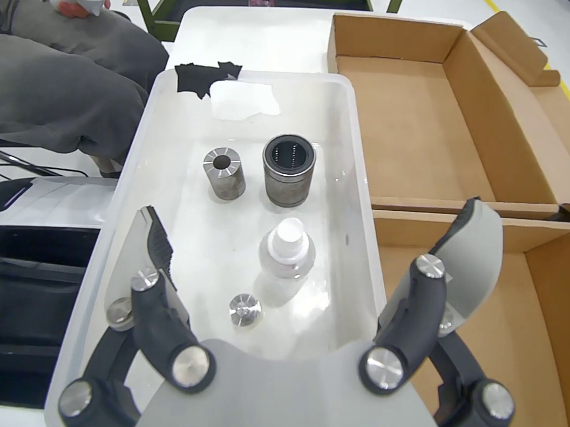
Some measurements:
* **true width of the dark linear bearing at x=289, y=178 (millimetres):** 46
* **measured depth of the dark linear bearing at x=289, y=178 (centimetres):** 24.0
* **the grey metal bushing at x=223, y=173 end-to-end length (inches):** 2.4
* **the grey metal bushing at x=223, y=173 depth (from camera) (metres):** 0.259
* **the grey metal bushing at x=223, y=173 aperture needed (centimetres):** 3.6
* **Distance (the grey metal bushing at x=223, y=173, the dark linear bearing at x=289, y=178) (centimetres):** 7.0
